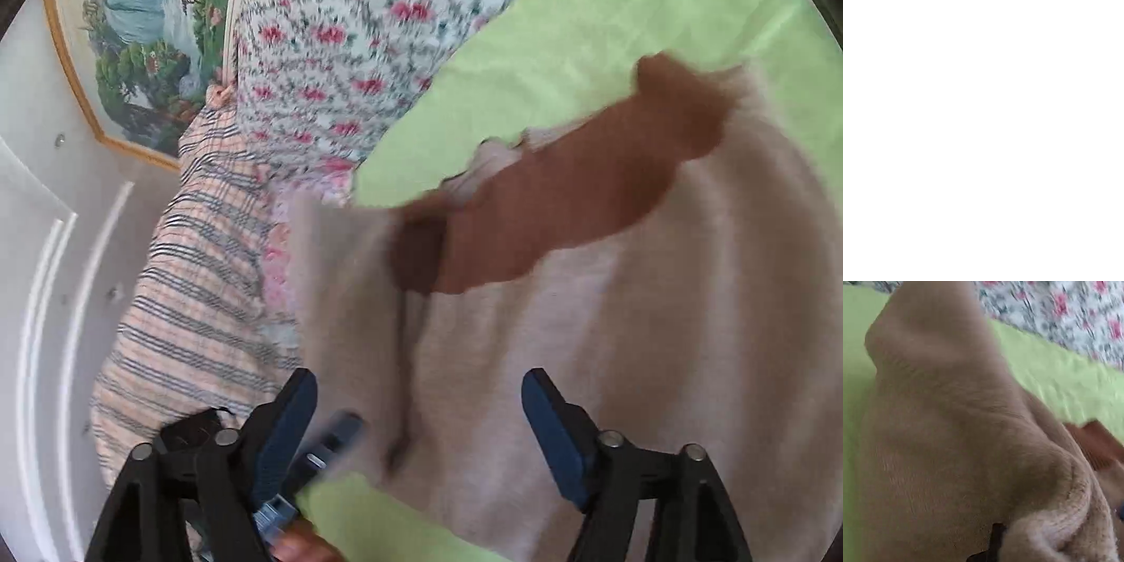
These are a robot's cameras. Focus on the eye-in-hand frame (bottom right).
- Report the depth value at the surface at (x=1002, y=312). I need it in cm. Just the number.
= 49.2
- How far is the surface at (x=1066, y=309) away from the surface at (x=854, y=298), in cm? Just the number.
= 40.3
- How far from the camera would you say the surface at (x=1089, y=378) is, in cm? Just the number.
= 49.7
- Tell me how far it is between the surface at (x=847, y=309) and the surface at (x=1002, y=312). I need it in cm. Just the number.
= 28.4
- Of the surface at (x=1005, y=320) and the surface at (x=847, y=309), is the latter farther from the camera? Reply YES or NO.
= NO
